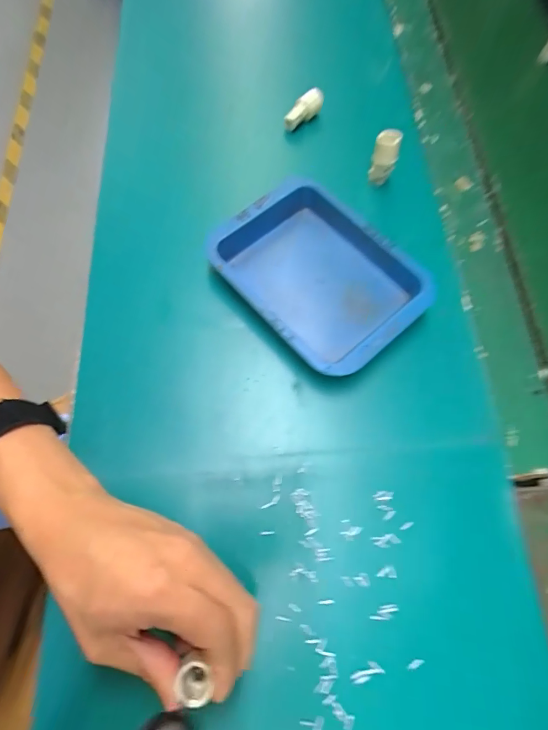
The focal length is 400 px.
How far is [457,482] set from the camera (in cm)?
27.8

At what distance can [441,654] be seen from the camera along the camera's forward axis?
24.4 centimetres

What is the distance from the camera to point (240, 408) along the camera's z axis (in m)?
0.296

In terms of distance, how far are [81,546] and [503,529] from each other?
0.261m

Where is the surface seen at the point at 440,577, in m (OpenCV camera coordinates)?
(0.107, 0.137, 0.258)

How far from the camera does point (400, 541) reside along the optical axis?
0.871 ft

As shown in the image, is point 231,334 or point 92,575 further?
point 231,334

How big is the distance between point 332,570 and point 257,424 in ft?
0.348

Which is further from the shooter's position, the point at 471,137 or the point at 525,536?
the point at 471,137

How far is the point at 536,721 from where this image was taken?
0.762 feet

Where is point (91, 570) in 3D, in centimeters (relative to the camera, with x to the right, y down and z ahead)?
(-9.2, 10.4, 20.4)

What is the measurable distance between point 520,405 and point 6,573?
0.438 m

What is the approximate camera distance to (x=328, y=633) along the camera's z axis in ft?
0.804

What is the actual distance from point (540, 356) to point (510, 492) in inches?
4.59

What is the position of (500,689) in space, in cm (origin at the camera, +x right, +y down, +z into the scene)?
(13.3, 19.1, 23.7)

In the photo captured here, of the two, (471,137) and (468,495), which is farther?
(471,137)

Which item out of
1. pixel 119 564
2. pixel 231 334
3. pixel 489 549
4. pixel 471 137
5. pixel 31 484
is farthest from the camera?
pixel 471 137

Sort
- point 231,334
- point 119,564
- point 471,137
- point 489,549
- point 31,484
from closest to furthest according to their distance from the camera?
point 119,564 < point 31,484 < point 489,549 < point 231,334 < point 471,137

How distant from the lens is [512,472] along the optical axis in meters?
0.282

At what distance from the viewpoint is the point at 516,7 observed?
2.463 feet

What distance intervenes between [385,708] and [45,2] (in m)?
2.039

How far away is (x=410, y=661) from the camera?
0.794 feet

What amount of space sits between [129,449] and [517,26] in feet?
3.481
